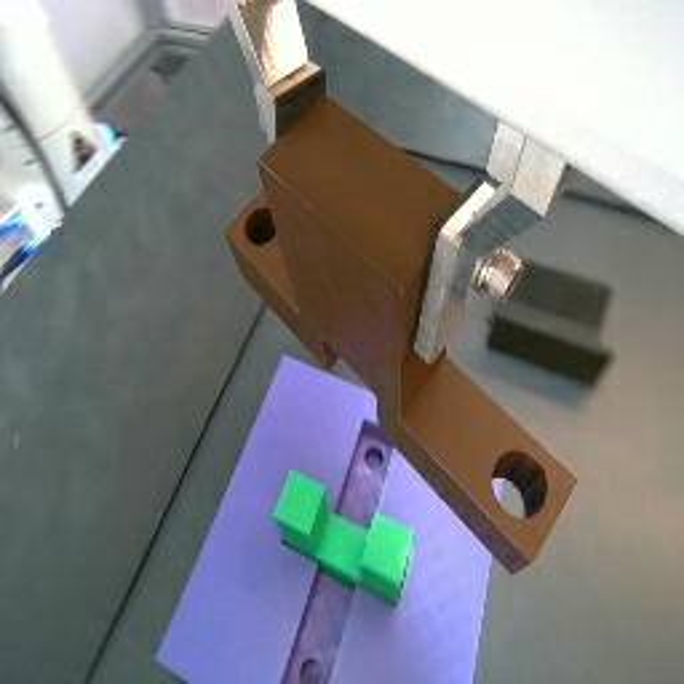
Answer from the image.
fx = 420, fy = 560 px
How far away from the viewer does pixel (263,340) sit?
Answer:
Approximately 0.520 meters.
Between pixel (169,426) and pixel (535,434), how far is it?
Answer:
Approximately 0.388 meters.
Work out which of pixel (391,447) and pixel (249,252) is closer to the camera.
Answer:
Pixel (249,252).
Let me know whether pixel (535,434) is farther from the camera than 0.95 meters.
Answer:
No.
From where this photo was taken, how far away is pixel (567,199)?
Answer:
Approximately 0.588 meters.
Work out how far pixel (324,239) is from the camera's viewpoint.
Answer:
Approximately 0.142 meters.
Estimate how far pixel (249,252) lies from pixel (324,239) in the physical scene.
Answer:
Approximately 0.105 meters.
